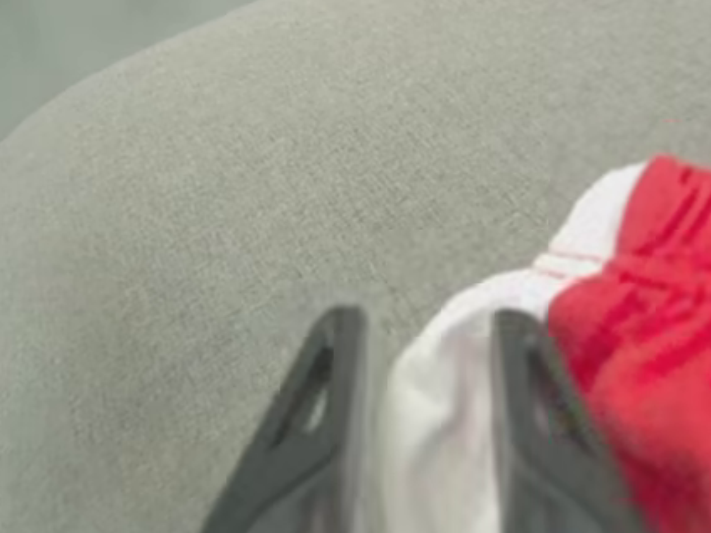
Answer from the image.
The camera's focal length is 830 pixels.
Measured from the camera, the farther of point (302, 98) and point (126, 279) is point (302, 98).
From the viewpoint of this photo, point (67, 438) is 22.8 centimetres away.
From where the picture was taken, point (649, 114) is about 27.1 centimetres away.
The camera sees point (351, 213) at a depth of 26.3 centimetres.
Point (426, 170) sits 27.3 centimetres from the camera.
